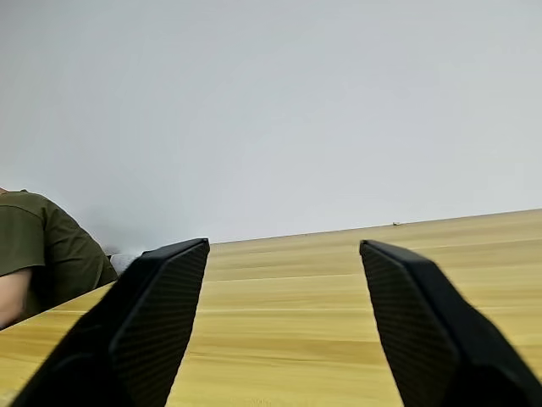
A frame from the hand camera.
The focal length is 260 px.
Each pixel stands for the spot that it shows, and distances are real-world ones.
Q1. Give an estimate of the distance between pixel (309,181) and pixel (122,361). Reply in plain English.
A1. They're about 69.4 cm apart.

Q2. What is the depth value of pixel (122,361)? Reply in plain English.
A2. Pixel (122,361) sits about 5.1 cm away.

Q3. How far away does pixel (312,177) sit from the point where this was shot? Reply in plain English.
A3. Close to 71.4 cm.

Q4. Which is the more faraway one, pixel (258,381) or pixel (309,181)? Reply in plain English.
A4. That's pixel (309,181).

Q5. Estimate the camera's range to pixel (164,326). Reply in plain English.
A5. Close to 6.8 cm.

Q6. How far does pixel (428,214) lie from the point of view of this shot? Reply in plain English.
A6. I'd say 66.0 cm.

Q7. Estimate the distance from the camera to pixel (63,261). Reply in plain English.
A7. Pixel (63,261) sits about 67.3 cm away.

